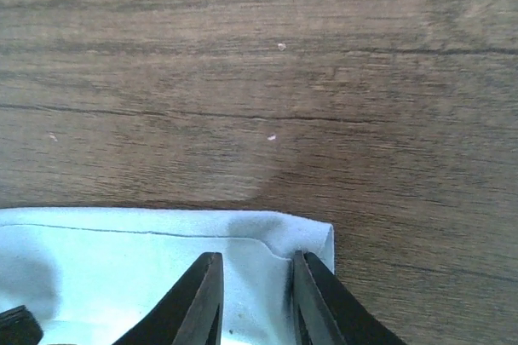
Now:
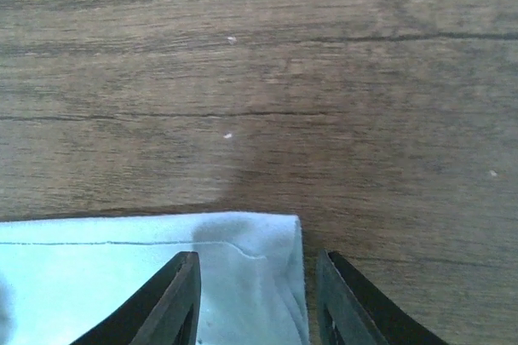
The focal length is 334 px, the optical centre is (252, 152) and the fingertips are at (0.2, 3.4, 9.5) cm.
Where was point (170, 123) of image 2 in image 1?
[217, 123]
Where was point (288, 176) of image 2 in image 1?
[328, 180]
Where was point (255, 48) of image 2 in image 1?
[303, 56]
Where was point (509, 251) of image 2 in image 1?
out of view
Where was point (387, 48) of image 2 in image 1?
[435, 61]
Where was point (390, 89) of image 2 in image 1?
[436, 101]
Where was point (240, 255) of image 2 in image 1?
[270, 254]
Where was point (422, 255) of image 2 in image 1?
[458, 266]
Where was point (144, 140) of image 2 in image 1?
[191, 137]
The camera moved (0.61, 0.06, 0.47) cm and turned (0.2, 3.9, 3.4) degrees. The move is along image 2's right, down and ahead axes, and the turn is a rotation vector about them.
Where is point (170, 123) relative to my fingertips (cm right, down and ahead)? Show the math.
Match in image 1: (217, 123)
Lens distortion: small
Corrected for the turn = (217, 123) rotated by (-0.2, -3.9, -3.4) degrees = (192, 127)
Parallax in x = 192 - 170 = 22 px
Pixels from centre = 192 - 252 = -60 px
Depth = (focal length * move right - pixels from centre * move ahead) / parallax = (334 * 0.61 - (-60) * 0.47) / 22 = (203.74 - (-28.2)) / 22 = 231.94 / 22 = 10.5 cm
Right of the camera = (x - centre x) * depth / focal length = (170 - 252) * 10.5 / 334 = -2.6 cm
Down from the camera = (y - centre y) * depth / focal length = (123 - 152) * 10.5 / 334 = -0.9 cm
Offset = (right, down, depth) - fingertips = (-2.6, -0.9, 10.5) - (0.2, 3.4, 9.5) = (-2.8, -4.3, 1.0) cm
Between the fingers? no
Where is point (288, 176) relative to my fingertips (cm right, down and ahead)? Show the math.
Match in image 1: (328, 180)
Lens distortion: small
Corrected for the turn = (328, 180) rotated by (-0.2, -3.9, -3.4) degrees = (306, 177)
Parallax in x = 306 - 288 = 18 px
Pixels from centre = 306 - 252 = 54 px
Depth = (focal length * move right - pixels from centre * move ahead) / parallax = (334 * 0.61 - 54 * 0.47) / 18 = (203.74 - 25.38) / 18 = 178.36 / 18 = 9.9 cm
Right of the camera = (x - centre x) * depth / focal length = (288 - 252) * 9.9 / 334 = 1.1 cm
Down from the camera = (y - centre y) * depth / focal length = (176 - 152) * 9.9 / 334 = 0.7 cm
Offset = (right, down, depth) - fingertips = (1.1, 0.7, 9.9) - (0.2, 3.4, 9.5) = (0.9, -2.7, 0.4) cm
Between the fingers? no
